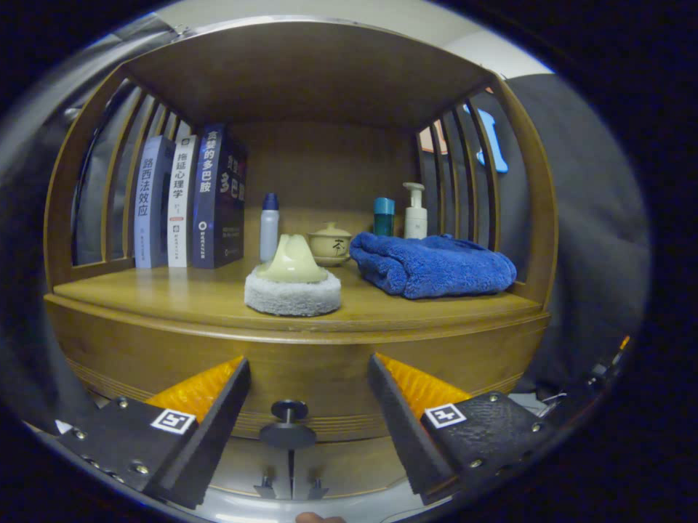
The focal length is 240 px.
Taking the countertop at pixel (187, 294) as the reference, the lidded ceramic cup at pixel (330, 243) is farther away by 21.8 centimeters.
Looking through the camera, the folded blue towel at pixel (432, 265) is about 21.7 centimeters away.
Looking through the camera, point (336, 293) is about 17.6 centimeters away.
